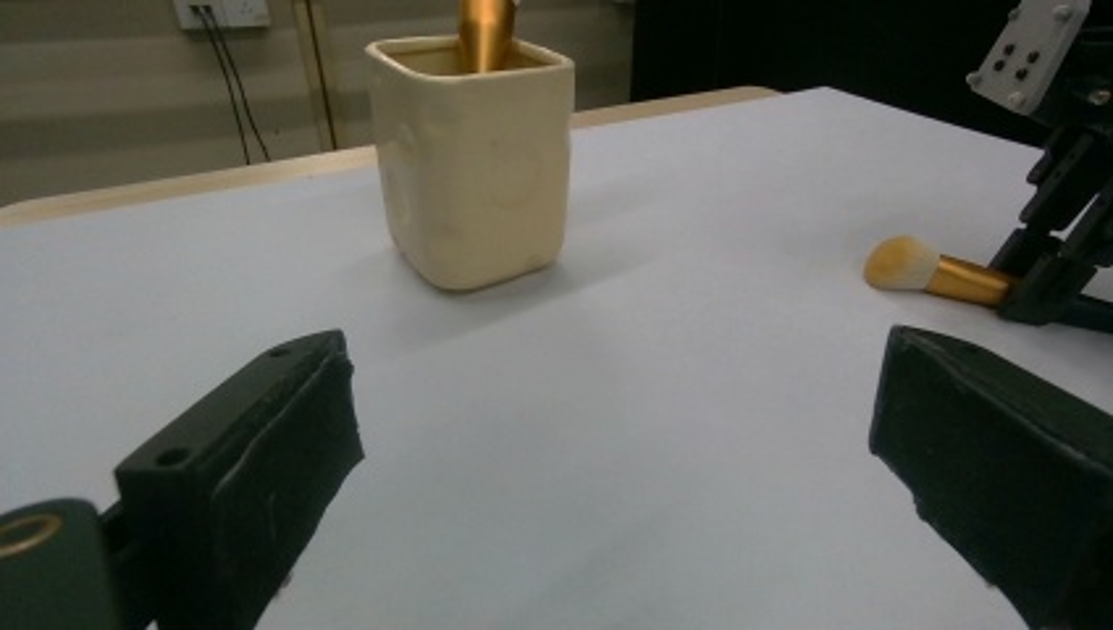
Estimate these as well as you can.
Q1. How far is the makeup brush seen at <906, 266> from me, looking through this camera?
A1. ~31 cm

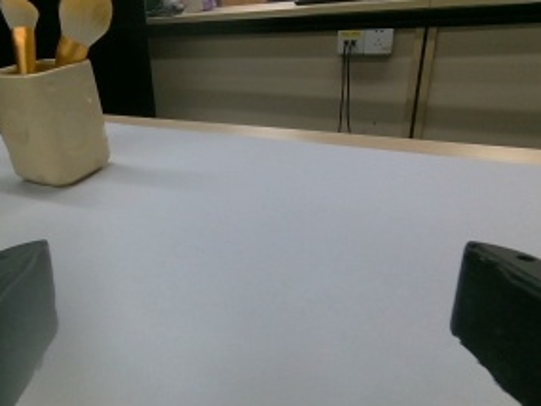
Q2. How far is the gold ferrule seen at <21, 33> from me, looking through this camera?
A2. ~37 cm

